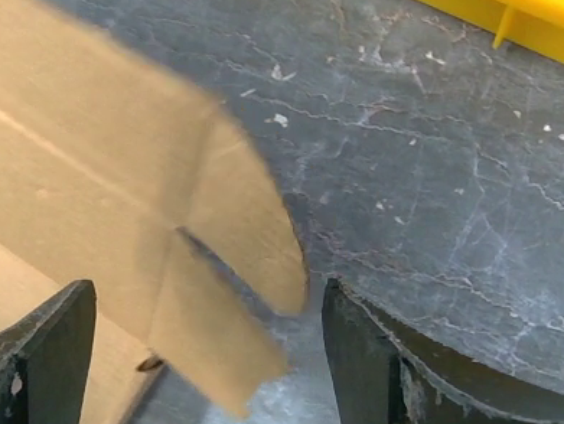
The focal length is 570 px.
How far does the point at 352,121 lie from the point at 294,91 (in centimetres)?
3.3

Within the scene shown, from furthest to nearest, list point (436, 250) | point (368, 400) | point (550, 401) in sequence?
point (436, 250)
point (368, 400)
point (550, 401)

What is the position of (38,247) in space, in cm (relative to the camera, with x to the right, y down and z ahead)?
(-9.1, 1.3, 20.1)

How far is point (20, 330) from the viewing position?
0.340 ft

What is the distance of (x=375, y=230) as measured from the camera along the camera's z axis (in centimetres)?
26.3

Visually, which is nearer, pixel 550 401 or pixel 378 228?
pixel 550 401

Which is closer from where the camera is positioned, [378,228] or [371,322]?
[371,322]

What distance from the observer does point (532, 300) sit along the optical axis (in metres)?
0.24

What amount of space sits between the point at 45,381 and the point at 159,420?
175 mm

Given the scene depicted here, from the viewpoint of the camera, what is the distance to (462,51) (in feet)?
0.89

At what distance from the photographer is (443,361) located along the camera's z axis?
9.5 cm

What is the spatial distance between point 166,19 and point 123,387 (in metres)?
0.20

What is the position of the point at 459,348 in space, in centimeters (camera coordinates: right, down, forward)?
(7.4, 5.8, 24.7)

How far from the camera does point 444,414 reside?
0.249ft

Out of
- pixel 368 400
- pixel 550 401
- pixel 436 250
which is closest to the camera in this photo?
pixel 550 401

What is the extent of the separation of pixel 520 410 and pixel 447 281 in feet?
0.61

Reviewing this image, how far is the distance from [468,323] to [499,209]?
0.05 meters

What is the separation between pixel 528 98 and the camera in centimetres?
26.3

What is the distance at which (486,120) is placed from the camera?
264mm

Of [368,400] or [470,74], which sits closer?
[368,400]

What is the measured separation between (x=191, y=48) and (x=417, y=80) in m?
0.12

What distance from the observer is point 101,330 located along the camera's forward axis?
0.27 m

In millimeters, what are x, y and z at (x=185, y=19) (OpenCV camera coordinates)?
(-53, -104, 303)
